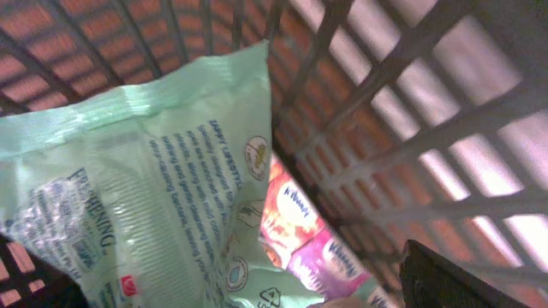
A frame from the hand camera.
Distance to the spot at (306, 214) exceeds distance to the spot at (400, 21) by how much? Give it in centimetres.
=> 11.5 cm
Estimate, in the real 3D scene, the distance from the spot at (440, 239) to the spot at (306, 214). Give it in centimetres.
=> 9.4 cm
At what distance from the camera does the spot at (440, 239) appear? Give it in centimetres.
=> 15.4 cm
Guess how far the spot at (377, 56) is from the lens. Give it in centimetres.
=> 12.3 cm
Which object, the spot at (321, 39) or the spot at (287, 132), has more distance to the camera?
=> the spot at (287, 132)
